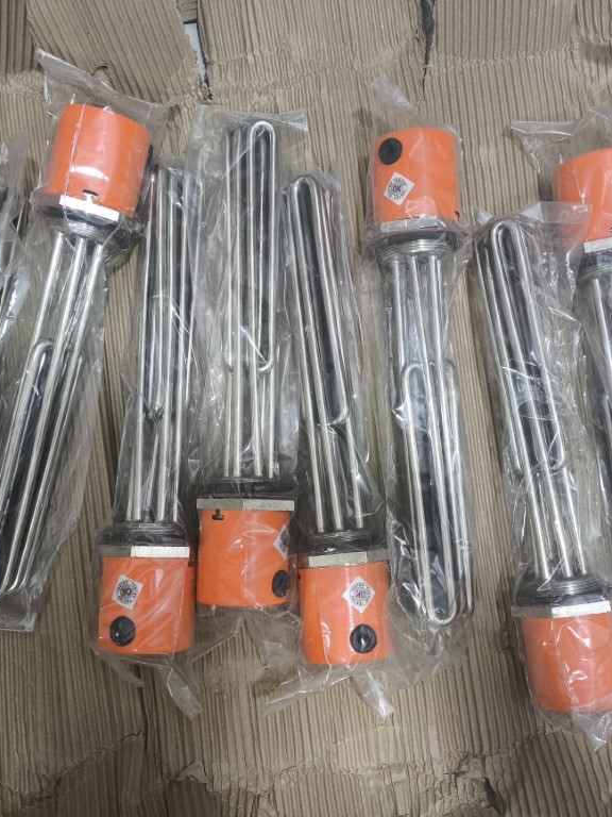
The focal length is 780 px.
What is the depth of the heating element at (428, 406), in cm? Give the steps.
Edge pixels: (412, 127), (425, 619)
Physical size ~ 37.9 cm
Size in pixels = sqrt((425 - 412)**2 + (619 - 127)**2) = 492 px
Depth = focal length * physical size / size in pixels = 780 * 37.9 / 492 = 60.1 cm
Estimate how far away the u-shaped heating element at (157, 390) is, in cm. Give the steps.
Edge pixels: (154, 170), (154, 656)
Physical size ~ 37.0 cm
Size in pixels = 656 - 170 = 486 px
Depth = focal length * physical size / size in pixels = 780 * 37.0 / 486 = 59.4 cm
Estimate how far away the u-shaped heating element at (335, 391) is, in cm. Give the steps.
Edge pixels: (323, 174), (348, 668)
Physical size ~ 37.5 cm
Size in pixels = sqrt((348 - 323)**2 + (668 - 174)**2) = 495 px
Depth = focal length * physical size / size in pixels = 780 * 37.5 / 495 = 59.1 cm
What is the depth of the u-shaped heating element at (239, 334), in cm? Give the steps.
Edge pixels: (245, 120), (242, 609)
Physical size ~ 37.1 cm
Size in pixels = sqrt((245 - 242)**2 + (609 - 120)**2) = 489 px
Depth = focal length * physical size / size in pixels = 780 * 37.1 / 489 = 59.2 cm
